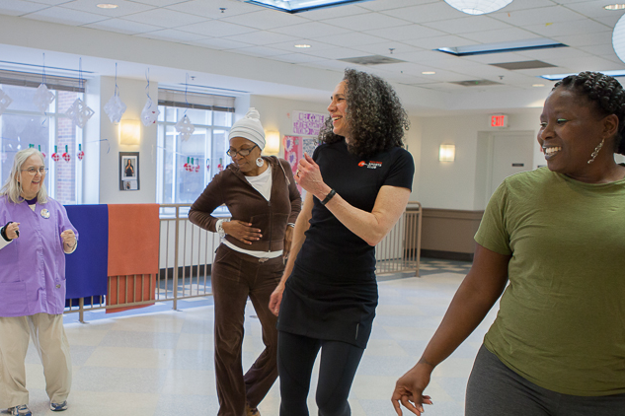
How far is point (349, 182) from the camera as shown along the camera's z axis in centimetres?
257

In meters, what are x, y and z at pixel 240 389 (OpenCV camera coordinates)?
(-0.39, 0.98, 3.48)

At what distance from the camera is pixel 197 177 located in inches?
450

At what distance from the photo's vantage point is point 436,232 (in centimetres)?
1448

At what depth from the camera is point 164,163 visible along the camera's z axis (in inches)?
425

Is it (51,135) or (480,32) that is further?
(51,135)

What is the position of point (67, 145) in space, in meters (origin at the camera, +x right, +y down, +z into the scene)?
(-3.66, -0.94, 9.64)

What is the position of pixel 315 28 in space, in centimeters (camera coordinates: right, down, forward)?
(2, -205, 769)

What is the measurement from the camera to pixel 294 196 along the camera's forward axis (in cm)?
378

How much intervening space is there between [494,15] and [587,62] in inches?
139

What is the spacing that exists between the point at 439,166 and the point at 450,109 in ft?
4.68

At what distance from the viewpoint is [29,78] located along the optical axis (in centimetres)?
918

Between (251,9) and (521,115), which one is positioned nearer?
(251,9)

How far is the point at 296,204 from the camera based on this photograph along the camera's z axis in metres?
3.76

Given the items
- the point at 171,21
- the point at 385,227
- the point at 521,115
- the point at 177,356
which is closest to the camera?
the point at 385,227

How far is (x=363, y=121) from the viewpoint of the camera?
256 centimetres

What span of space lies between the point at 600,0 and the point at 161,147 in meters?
6.83

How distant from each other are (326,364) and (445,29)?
19.3ft

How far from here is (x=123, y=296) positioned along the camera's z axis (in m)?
6.70

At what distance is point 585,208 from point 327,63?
9046 millimetres

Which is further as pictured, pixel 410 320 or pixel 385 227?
pixel 410 320

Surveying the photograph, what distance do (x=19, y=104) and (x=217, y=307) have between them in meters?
7.15

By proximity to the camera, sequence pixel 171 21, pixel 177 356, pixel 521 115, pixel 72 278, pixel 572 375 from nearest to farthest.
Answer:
pixel 572 375, pixel 177 356, pixel 72 278, pixel 171 21, pixel 521 115
